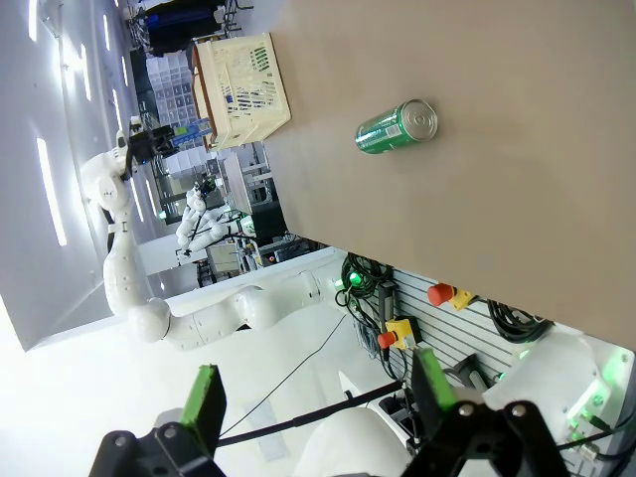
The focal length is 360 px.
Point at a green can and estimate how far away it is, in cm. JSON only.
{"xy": [397, 126], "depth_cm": 40.1}
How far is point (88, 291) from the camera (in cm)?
288.3
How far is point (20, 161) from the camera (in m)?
2.108
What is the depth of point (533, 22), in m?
0.227
